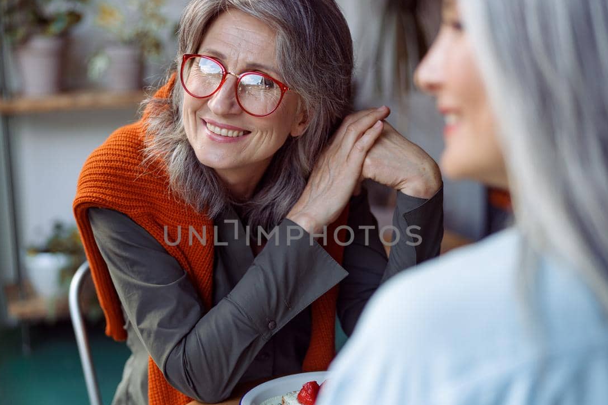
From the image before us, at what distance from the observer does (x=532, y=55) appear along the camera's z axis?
1.94 feet

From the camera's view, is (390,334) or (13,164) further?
(13,164)

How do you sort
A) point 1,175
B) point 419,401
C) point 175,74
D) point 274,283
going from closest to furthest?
point 419,401 < point 274,283 < point 175,74 < point 1,175

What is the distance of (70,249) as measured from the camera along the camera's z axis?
3.67m

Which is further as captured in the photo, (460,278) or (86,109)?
(86,109)

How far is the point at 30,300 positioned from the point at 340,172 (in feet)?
8.59

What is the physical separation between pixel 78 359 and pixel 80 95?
4.05 feet

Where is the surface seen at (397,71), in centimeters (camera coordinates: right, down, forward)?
(45, -63, 375)

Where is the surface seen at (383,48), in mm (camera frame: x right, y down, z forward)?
(383, -741, 3785)

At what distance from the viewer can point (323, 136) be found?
1.58m

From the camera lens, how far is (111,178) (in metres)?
1.41

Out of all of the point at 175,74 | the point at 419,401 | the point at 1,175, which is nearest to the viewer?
the point at 419,401

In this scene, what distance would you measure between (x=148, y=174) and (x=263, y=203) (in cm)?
25

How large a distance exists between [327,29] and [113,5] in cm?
258

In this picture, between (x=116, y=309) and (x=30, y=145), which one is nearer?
(x=116, y=309)

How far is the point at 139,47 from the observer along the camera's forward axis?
144 inches

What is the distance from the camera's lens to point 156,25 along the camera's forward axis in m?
3.68

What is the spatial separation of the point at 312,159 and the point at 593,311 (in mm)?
1048

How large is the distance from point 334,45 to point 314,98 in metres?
0.11

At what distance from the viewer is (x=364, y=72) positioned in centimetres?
381

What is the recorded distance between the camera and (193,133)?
1.47 metres

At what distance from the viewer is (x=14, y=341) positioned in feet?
12.4

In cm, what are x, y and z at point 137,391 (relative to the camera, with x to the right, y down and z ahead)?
(-33, 37, 152)
